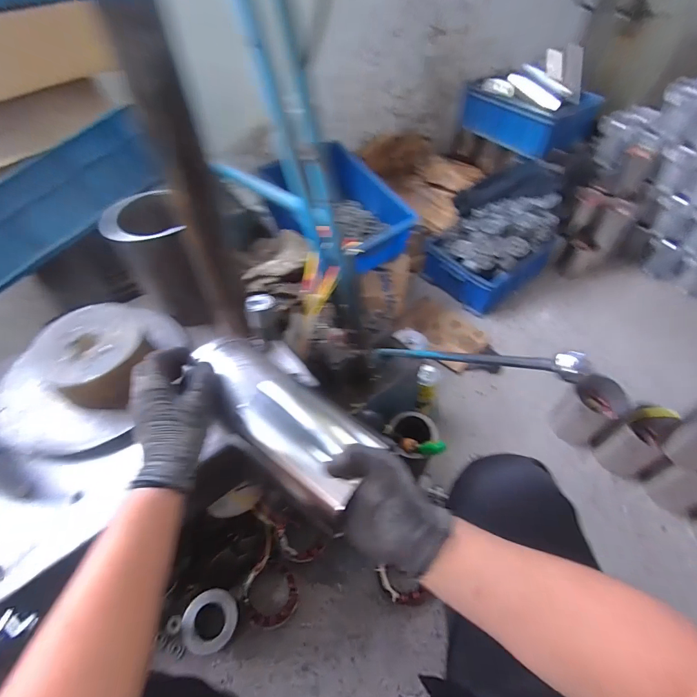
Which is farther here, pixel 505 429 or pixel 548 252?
pixel 548 252

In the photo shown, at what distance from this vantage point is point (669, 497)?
0.880m

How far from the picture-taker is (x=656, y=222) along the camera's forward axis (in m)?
1.341

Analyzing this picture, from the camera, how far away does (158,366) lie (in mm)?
417

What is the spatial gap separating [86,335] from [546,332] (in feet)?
4.336

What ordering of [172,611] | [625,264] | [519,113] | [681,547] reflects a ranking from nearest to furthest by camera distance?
[172,611]
[681,547]
[519,113]
[625,264]

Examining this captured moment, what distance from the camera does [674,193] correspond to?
1.299 meters

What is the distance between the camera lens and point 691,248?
1.304 metres

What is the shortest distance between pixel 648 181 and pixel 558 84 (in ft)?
1.537

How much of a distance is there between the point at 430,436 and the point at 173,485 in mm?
602

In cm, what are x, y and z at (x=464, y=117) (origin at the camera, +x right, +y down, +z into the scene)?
(45.4, -90.2, 147.0)

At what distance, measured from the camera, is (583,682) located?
0.990 feet

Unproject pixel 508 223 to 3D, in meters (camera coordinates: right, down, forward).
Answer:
(0.480, -0.375, 1.133)

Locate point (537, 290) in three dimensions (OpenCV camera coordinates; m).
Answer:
(0.703, -0.218, 1.405)

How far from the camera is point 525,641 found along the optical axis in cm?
32.1

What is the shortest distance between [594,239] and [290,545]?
1.430 meters

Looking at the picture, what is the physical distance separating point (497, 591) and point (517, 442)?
2.519 ft

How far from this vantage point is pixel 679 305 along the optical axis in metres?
1.382

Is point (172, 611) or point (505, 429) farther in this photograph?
point (505, 429)

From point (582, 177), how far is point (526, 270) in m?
0.481

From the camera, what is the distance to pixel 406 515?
0.341 m

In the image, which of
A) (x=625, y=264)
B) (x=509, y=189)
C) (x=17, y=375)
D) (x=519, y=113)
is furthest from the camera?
(x=625, y=264)

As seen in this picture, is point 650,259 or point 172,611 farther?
point 650,259
